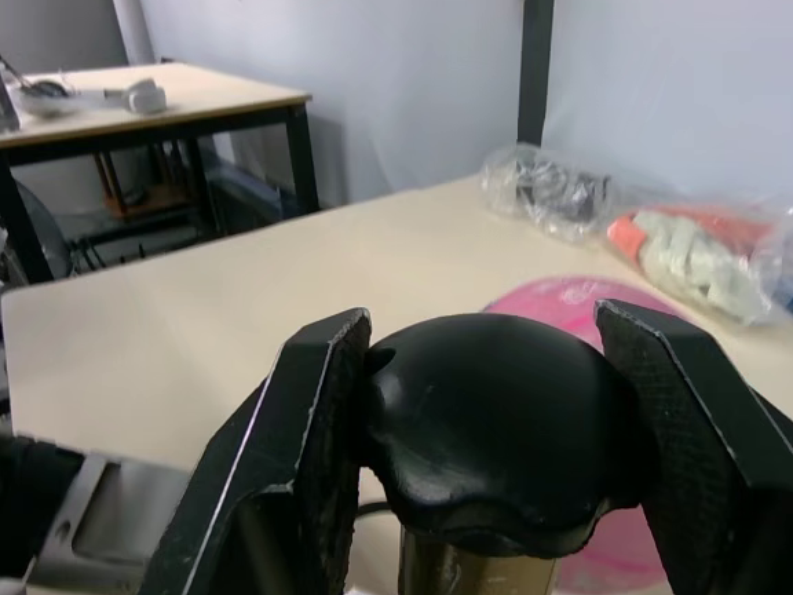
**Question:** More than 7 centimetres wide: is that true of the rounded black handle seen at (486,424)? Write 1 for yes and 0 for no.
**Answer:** 0

